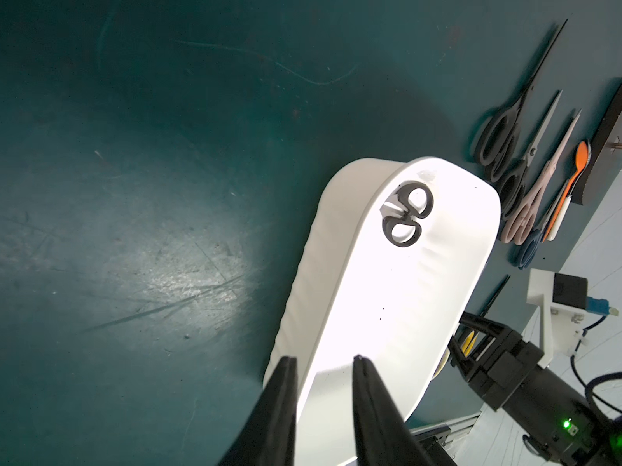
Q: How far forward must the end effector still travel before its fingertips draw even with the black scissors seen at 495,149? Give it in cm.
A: 22.4 cm
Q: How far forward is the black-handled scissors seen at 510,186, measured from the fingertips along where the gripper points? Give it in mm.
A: 261 mm
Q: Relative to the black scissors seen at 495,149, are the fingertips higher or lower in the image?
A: lower
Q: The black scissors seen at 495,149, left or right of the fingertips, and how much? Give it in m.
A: 0.181 m to the right
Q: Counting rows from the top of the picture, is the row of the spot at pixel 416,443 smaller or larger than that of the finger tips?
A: larger
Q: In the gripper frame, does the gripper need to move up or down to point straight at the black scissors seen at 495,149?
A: up
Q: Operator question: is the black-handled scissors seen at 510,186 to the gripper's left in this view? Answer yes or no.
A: no
